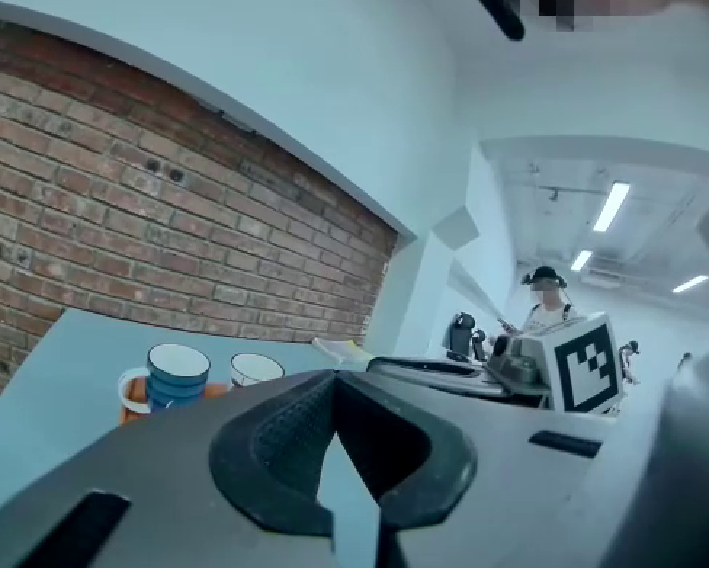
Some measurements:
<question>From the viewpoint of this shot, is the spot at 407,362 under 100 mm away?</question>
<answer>No.</answer>
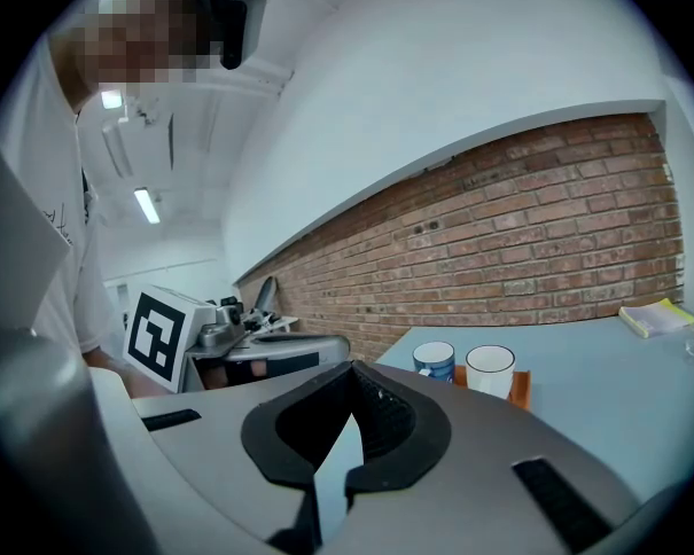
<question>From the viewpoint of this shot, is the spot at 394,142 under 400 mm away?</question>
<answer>No.</answer>
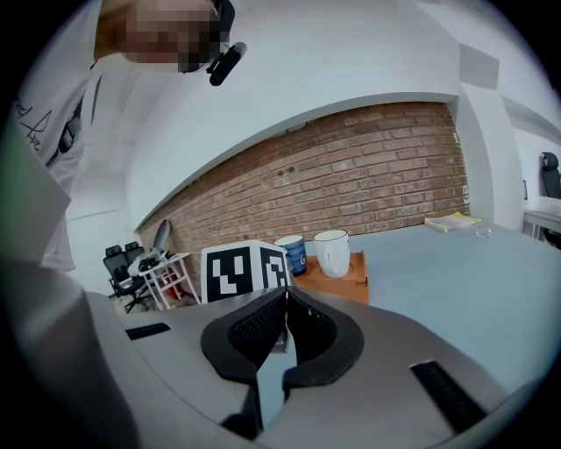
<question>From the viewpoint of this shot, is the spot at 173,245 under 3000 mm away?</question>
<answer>Yes.</answer>
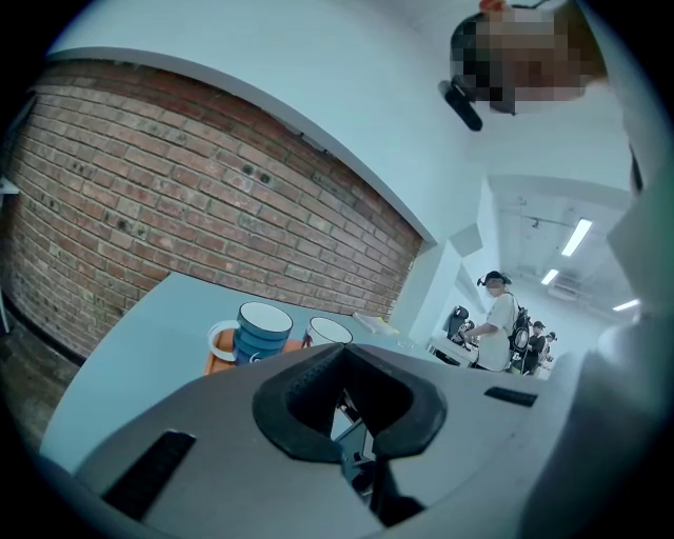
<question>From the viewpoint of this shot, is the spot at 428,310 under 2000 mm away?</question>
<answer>Yes.</answer>
